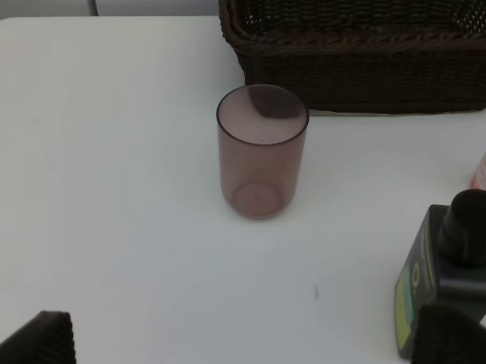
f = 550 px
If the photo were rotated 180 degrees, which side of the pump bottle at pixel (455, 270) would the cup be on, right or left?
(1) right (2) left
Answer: 1
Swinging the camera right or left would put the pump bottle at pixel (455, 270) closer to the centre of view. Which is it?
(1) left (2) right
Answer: 2
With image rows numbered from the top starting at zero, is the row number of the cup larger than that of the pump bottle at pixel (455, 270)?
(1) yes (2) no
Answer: 2
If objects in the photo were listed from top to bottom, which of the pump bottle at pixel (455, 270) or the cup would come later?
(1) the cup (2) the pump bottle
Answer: 2
